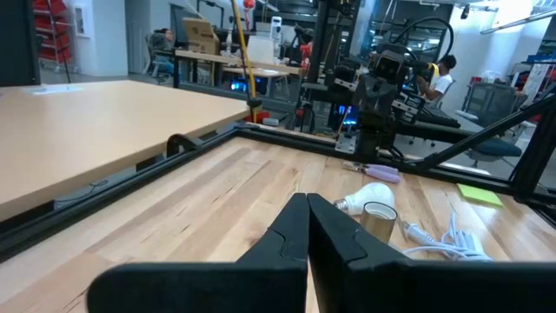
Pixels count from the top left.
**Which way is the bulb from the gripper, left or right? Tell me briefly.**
Right!

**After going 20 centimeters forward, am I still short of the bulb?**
Yes

